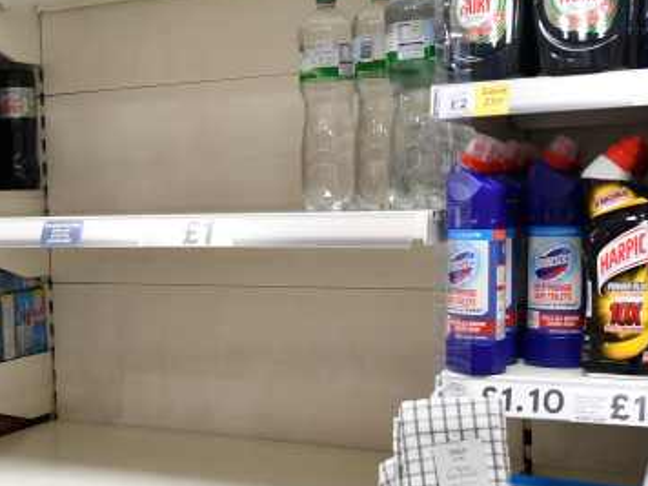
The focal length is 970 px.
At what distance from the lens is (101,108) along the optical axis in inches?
95.9

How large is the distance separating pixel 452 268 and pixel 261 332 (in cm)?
92

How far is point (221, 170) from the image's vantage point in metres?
2.33

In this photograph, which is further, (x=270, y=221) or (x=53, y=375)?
(x=53, y=375)

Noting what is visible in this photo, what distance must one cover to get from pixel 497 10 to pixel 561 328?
48 cm

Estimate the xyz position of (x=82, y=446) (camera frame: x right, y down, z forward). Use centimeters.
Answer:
(-59, 49, 230)

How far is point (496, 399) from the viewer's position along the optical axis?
1.41 meters

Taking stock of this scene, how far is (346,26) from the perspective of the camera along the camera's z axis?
6.67 ft

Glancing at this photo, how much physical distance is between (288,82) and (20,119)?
70cm

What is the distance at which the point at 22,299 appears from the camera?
8.01ft

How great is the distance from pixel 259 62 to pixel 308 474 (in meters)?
0.94

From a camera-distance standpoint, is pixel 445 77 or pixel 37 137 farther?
pixel 37 137

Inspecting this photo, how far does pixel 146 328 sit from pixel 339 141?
0.73m

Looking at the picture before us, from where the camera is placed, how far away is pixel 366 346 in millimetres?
2207

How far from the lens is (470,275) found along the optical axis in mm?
1437

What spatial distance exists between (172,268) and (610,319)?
47.7 inches

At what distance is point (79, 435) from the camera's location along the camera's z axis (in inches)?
94.5

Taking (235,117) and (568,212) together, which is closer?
(568,212)

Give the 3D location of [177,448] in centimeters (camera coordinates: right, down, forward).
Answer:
(-35, 49, 228)

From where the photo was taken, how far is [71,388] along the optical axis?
2536 mm

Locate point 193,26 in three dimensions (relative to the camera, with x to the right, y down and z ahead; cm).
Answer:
(-32, -53, 233)
